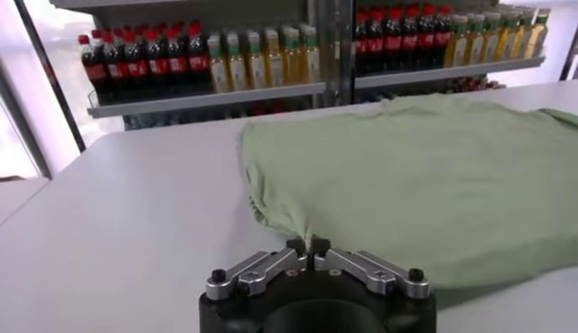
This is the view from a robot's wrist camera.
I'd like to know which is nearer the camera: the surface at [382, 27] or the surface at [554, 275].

It's the surface at [554, 275].

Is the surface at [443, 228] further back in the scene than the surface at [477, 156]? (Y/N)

N.

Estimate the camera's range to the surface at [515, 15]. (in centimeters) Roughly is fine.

About 120 cm.

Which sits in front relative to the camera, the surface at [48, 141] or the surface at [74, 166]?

The surface at [74, 166], I think.

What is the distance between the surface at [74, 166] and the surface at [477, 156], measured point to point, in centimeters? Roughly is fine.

About 62 cm.

